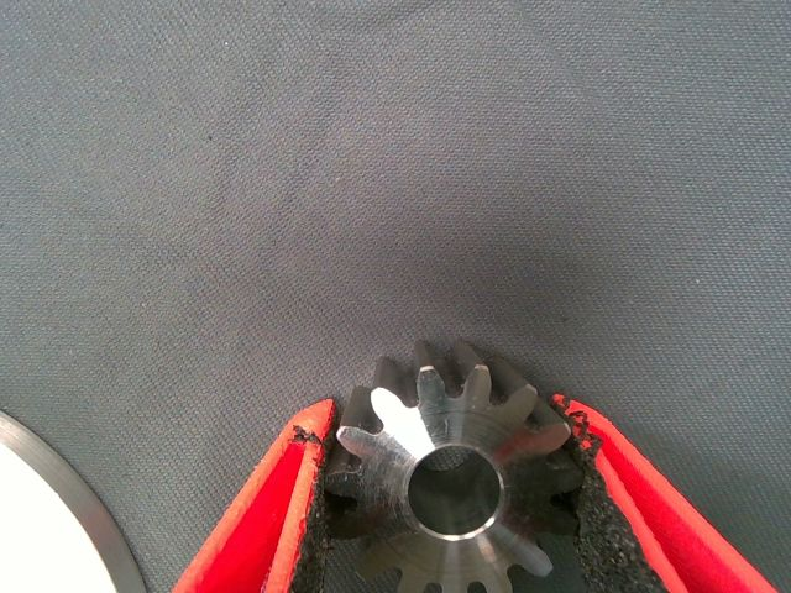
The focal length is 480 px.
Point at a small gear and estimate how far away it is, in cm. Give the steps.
Position in the image: (449, 476)
Edge pixels: (329, 466), (576, 466)
Span in the image = 576 - 329 = 247 px
Physical span ≈ 4.1 cm
Depth = focal length × physical span / span in the image = 480 × 4.1 / 247 = 8.0 cm
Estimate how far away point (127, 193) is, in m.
0.09
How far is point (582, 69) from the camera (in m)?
0.09
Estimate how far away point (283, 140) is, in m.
0.09
